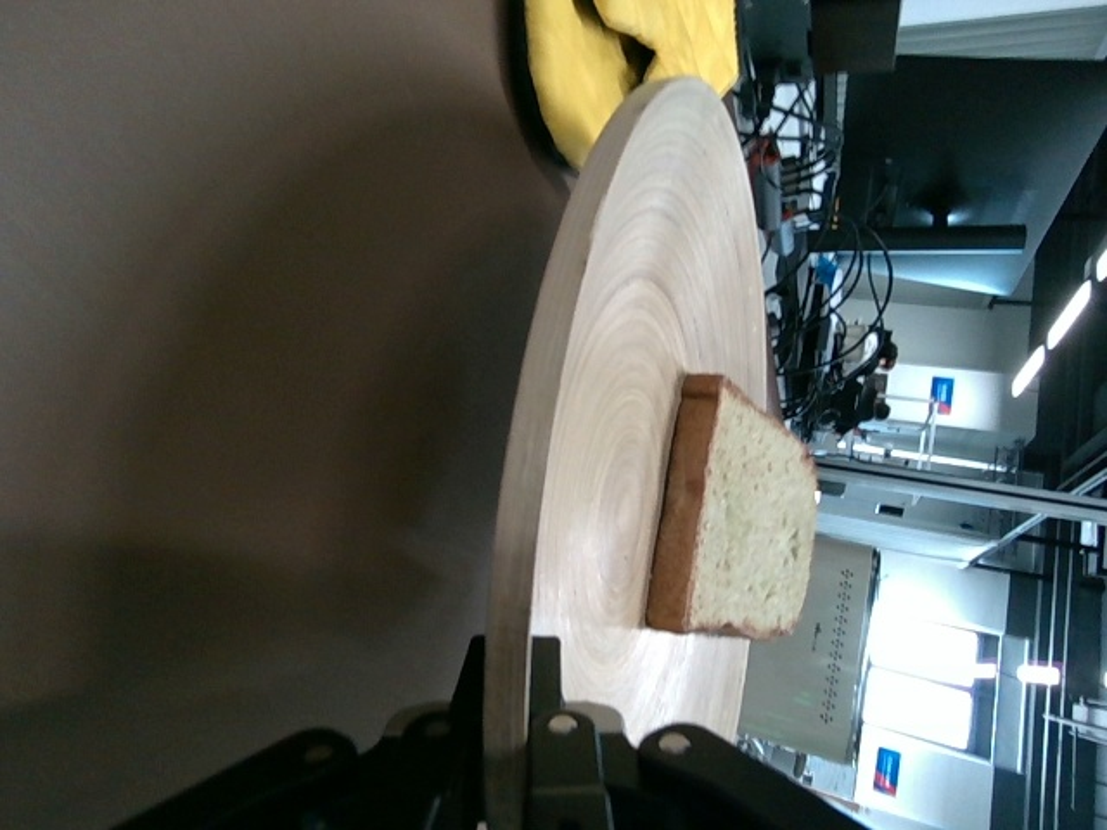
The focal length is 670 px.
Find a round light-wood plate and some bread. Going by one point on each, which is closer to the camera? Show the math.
Round light-wood plate: pixel (651, 286), depth ≈ 24.4 cm
Bread: pixel (735, 528), depth ≈ 30.5 cm
Compare the depths: 24.4 < 30.5
Closer: round light-wood plate
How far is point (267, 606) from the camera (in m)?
0.173
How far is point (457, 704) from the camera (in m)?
0.130
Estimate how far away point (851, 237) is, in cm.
103.8
